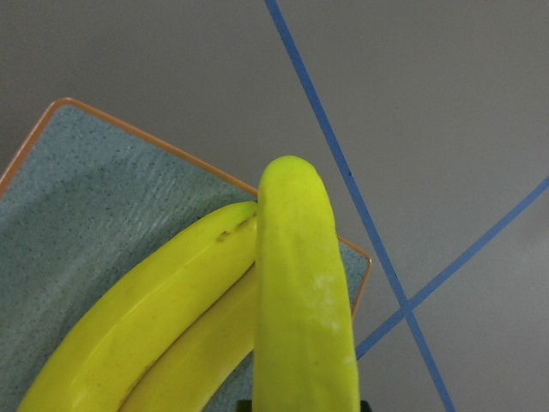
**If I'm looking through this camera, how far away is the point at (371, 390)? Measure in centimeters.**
34.1cm

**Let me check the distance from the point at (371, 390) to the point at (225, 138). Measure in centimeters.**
24.5cm

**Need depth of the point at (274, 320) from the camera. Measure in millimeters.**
151mm

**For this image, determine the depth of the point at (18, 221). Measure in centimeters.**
18.5cm

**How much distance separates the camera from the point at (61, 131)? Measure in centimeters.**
18.9cm

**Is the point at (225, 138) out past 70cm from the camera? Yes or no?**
no

